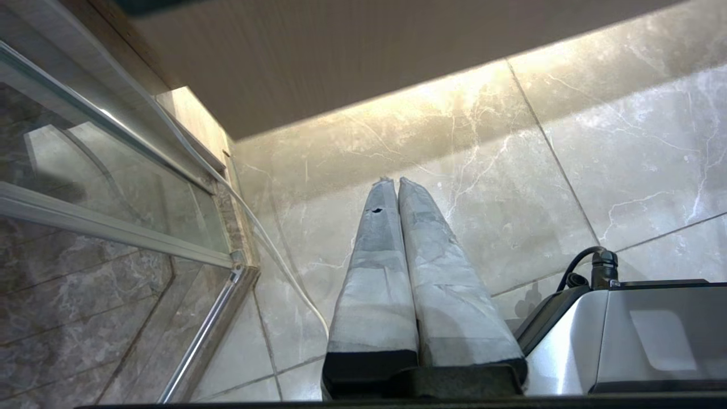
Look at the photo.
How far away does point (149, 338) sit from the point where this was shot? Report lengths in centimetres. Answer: About 56.1 centimetres.
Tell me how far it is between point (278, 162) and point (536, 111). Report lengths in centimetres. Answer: They're about 49.2 centimetres apart.
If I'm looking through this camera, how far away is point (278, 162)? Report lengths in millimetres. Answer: About 671 millimetres.
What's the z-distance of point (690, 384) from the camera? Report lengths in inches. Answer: Estimated at 13.6 inches.
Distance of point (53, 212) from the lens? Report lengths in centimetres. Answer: Estimated at 25.5 centimetres.
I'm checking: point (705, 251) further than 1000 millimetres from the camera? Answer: no
